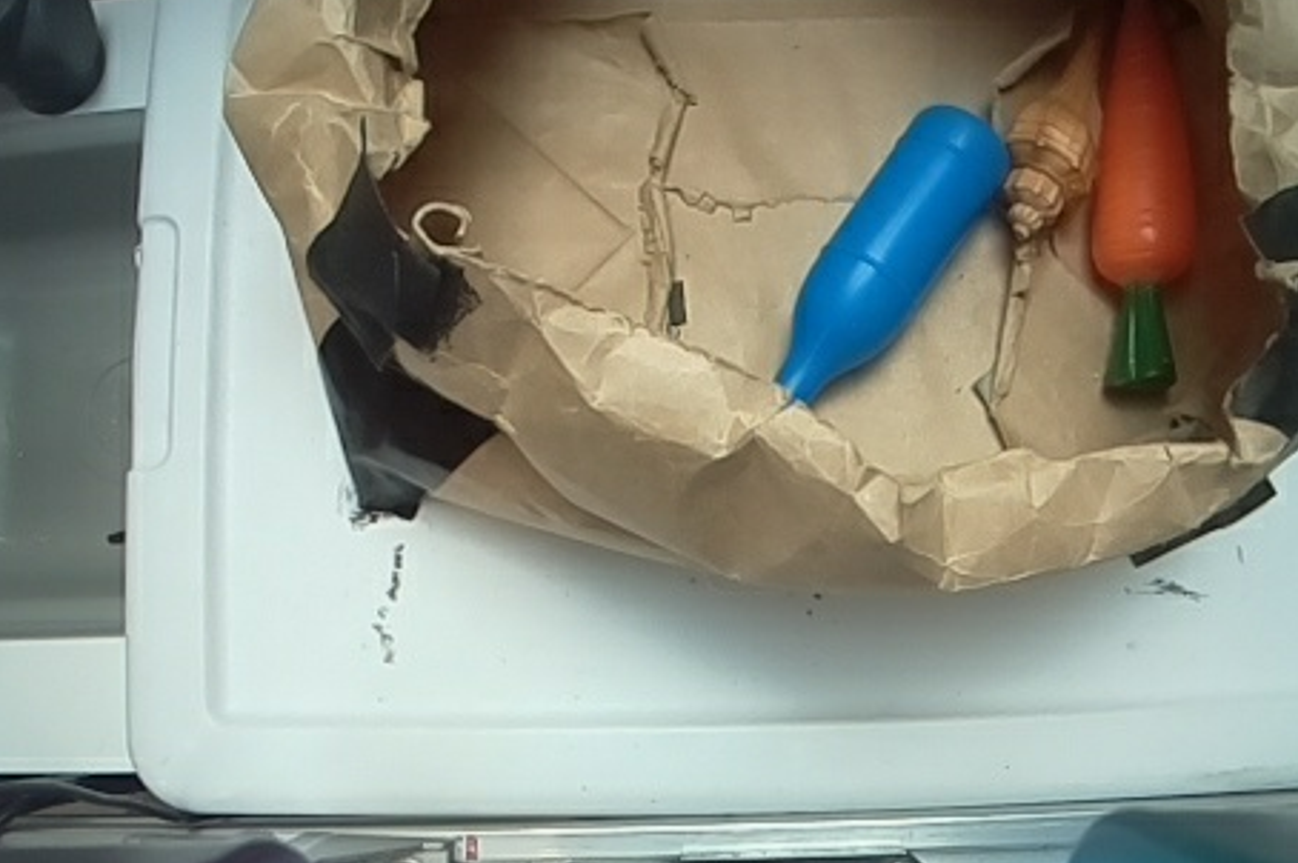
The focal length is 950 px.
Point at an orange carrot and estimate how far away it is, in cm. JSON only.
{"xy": [1145, 152], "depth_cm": 27.0}
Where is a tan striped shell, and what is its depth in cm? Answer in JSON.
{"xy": [1050, 147], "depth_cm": 26.6}
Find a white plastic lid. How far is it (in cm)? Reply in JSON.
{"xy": [773, 681], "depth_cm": 27.8}
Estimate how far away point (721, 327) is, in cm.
28.9
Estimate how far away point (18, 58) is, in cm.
27.7
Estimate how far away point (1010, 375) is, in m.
0.286
